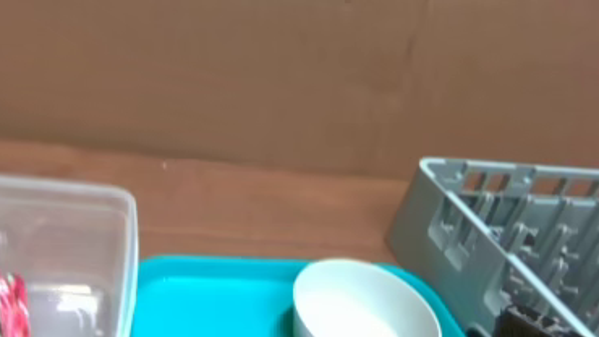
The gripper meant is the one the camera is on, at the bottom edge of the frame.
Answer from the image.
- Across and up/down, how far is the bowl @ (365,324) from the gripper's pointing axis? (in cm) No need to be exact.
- Move 11 cm to the right and 28 cm down.
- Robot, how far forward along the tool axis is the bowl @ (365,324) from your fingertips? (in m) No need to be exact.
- 0.27 m ahead.
